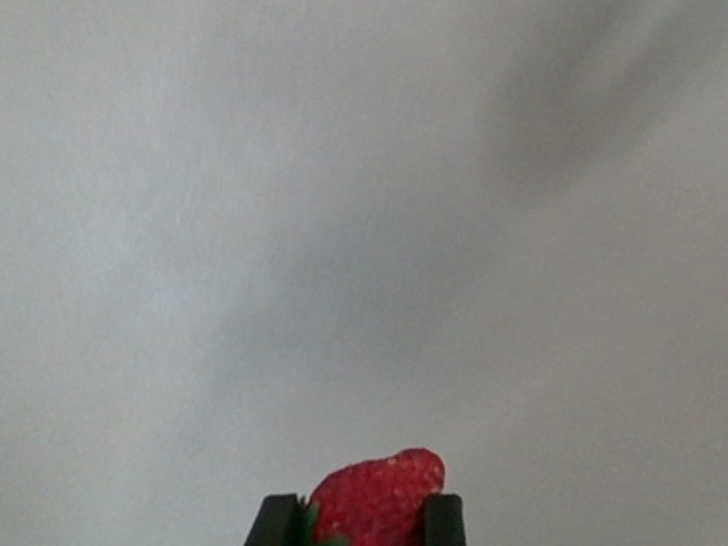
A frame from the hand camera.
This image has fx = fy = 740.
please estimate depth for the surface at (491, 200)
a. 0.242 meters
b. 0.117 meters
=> a.
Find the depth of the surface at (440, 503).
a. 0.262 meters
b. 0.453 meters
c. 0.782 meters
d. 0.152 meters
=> d.
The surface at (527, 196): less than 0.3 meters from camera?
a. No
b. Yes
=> b.
